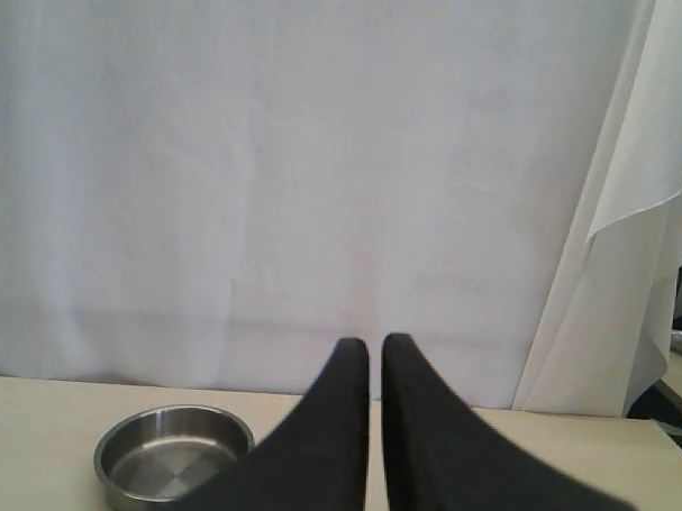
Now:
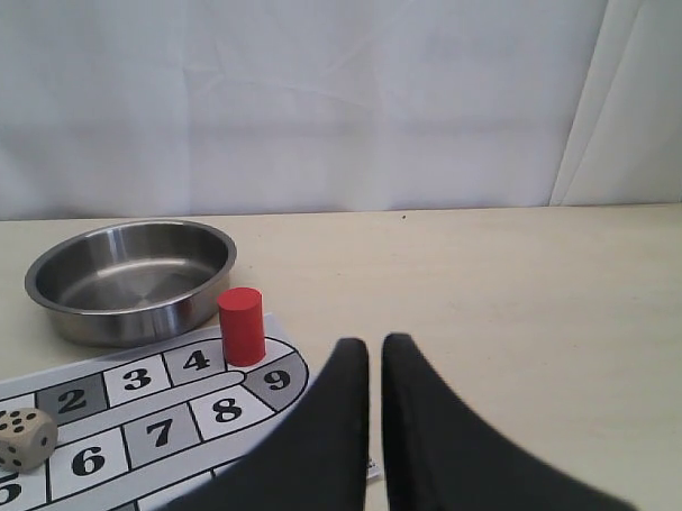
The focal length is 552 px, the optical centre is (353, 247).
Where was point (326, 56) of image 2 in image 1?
[341, 281]
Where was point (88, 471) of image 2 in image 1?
out of view
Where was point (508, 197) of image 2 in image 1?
[479, 398]
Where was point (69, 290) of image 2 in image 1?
[118, 462]
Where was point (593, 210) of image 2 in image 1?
[548, 418]
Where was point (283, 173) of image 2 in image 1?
[297, 362]
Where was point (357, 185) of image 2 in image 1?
hidden
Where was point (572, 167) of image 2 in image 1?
[531, 381]
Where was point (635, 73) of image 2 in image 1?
[579, 317]
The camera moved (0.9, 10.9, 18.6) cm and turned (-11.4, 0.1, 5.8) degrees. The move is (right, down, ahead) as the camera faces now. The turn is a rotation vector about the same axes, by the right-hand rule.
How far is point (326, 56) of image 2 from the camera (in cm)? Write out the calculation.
Match in image 1: (341, 281)
Lens distortion: small
Corrected for the turn = (341, 281) rotated by (11.4, -0.1, -5.8) degrees = (338, 172)
Shift in y = 172 - 56 = 116 px
Pixels from centre = 172 - 247 = -75 px
Depth = (focal length * move down - pixels from centre * move ahead) / shift = (552 * 10.9 - (-75) * 18.6) / 116 = (6016.8 - (-1395)) / 116 = 7411.8 / 116 = 63.9 cm
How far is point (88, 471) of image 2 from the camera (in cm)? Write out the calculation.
Match in image 1: out of view, so can't triangulate
Estimated depth ~ 35.7 cm
